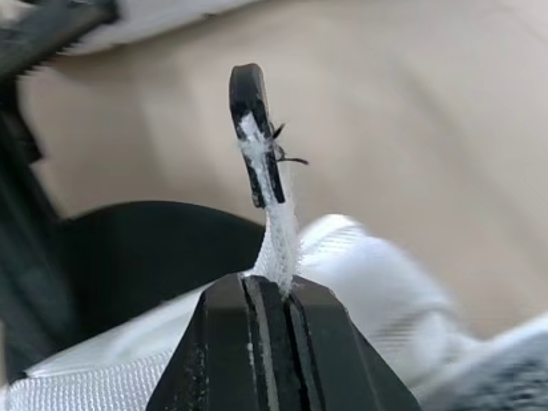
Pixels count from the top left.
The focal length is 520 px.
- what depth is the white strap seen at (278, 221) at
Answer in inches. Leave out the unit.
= 3.2
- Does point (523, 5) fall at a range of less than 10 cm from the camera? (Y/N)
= N
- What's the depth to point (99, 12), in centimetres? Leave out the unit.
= 12.3
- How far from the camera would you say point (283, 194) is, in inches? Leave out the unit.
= 3.1
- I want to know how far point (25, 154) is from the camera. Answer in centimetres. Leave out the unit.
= 13.9
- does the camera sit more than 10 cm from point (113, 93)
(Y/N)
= Y
